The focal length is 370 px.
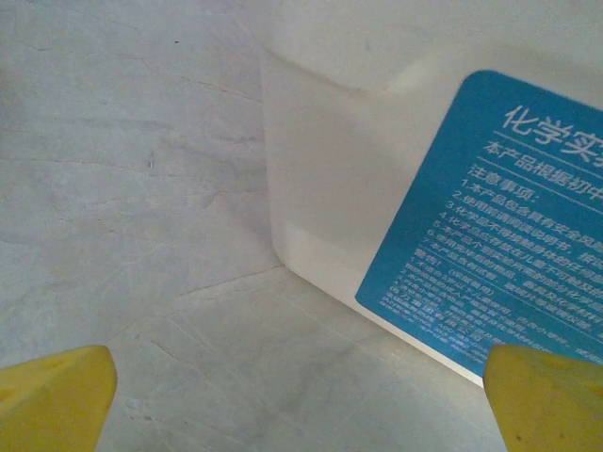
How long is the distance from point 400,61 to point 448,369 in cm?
12.5

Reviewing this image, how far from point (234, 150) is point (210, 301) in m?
0.09

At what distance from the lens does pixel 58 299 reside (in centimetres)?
14.7

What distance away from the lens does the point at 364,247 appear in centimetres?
11.5

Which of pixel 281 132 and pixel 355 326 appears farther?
pixel 355 326

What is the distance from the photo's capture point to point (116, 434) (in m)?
0.12

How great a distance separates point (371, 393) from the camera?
138 millimetres

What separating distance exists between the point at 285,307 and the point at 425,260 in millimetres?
70

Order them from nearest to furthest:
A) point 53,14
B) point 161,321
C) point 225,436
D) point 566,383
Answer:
point 566,383
point 225,436
point 161,321
point 53,14

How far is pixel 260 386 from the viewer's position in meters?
0.14

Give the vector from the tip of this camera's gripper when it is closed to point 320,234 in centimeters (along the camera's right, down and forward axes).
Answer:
(0.7, -3.3, 3.1)

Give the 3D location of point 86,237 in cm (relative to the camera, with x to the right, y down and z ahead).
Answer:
(-9.5, 0.5, 16.5)

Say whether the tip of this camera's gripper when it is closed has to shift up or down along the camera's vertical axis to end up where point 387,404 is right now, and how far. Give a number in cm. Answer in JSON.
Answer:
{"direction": "down", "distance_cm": 3.1}

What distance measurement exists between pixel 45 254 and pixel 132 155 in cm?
6.7

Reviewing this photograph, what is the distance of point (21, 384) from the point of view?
0.232ft

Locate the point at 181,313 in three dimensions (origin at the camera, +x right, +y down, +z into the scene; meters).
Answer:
(-0.046, 0.035, 0.149)

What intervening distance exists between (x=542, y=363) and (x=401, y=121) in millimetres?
59

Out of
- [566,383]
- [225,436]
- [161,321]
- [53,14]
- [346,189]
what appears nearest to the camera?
[566,383]

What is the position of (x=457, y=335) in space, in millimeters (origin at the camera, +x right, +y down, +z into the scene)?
(53, 36, 121)

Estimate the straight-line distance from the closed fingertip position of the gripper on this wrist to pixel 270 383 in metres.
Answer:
0.05

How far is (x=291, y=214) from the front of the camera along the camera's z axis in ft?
0.42

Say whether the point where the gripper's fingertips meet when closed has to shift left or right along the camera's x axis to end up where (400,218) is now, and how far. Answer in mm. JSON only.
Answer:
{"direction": "right", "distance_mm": 27}

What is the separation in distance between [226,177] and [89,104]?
0.10 meters

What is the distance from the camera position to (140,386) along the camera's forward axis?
0.13 meters

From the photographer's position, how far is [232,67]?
0.26 m

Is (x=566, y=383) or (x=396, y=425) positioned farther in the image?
(x=396, y=425)

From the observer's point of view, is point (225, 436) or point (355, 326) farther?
point (355, 326)
